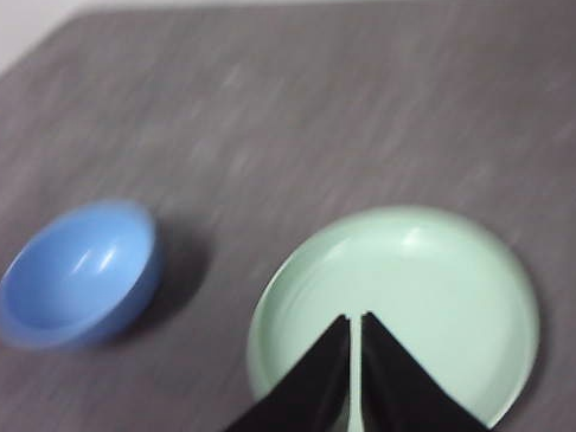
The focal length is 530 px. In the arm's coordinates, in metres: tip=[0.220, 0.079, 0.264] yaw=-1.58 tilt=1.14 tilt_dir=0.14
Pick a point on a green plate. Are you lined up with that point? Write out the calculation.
Green plate: pixel (440, 281)
Spot straight below the gripper: below the picture
Gap right in the picture ≈ -0.003 m
Gap up in the picture ≈ 0.175 m
Picture right, in the arm's axes = (cos(yaw), sin(yaw)) = (cos(-1.58), sin(-1.58)) = (-0.009, -1.000)
Picture up, in the arm's axes = (-sin(yaw), cos(yaw)) = (1.000, -0.009)
Move = gap right × picture right + gap up × picture up = -0.003 × (-0.009, -1.000) + 0.175 × (1.000, -0.009) = (0.175, 0.001) m
New position = tip + move = (0.220, 0.079) + (0.175, 0.001) = (0.395, 0.080) m
Distance to move = √(0.175² + 0.001²) = 0.175 m
Lined up (within 0.02 m)? 0.175 ≥ 0.02, so no
